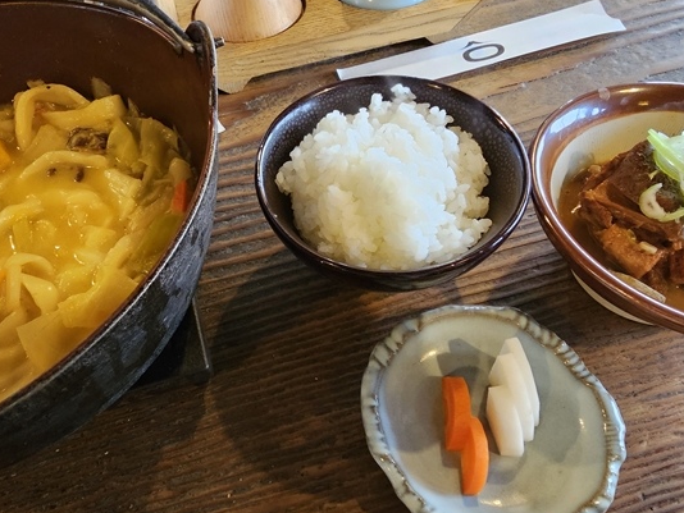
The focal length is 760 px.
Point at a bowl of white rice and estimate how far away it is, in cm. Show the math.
Pixel: (392, 182)
Opposite edges: (256, 174), (528, 187)
Apparent size = sqrt((528 - 256)**2 + (187 - 174)**2) = 272 px
True size ~ 11.4 cm
Depth = focal length * true size / apparent size = 760 * 11.4 / 272 = 31.9 cm
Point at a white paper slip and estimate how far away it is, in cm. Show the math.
Pixel: (493, 45)
Opposite edges: (337, 76), (616, 19)
Apparent size = sqrt((616 - 337)**2 + (76 - 19)**2) = 285 px
True size ~ 16.5 cm
Depth = focal length * true size / apparent size = 760 * 16.5 / 285 = 44.0 cm
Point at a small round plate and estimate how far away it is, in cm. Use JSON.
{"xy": [511, 484], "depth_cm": 27.3}
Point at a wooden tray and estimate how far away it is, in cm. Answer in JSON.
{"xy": [340, 18], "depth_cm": 45.3}
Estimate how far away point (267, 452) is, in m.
0.297
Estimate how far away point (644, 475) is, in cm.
28.6
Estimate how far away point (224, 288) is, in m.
0.348
